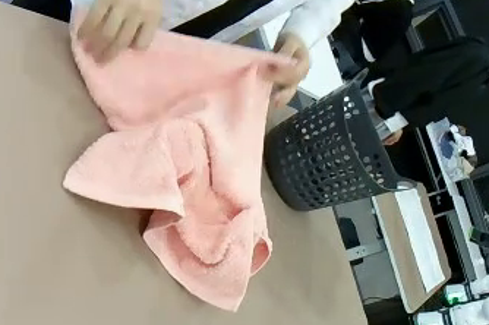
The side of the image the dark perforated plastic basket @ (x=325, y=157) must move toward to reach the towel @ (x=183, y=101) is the left.
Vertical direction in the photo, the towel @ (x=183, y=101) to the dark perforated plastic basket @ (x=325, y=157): down.
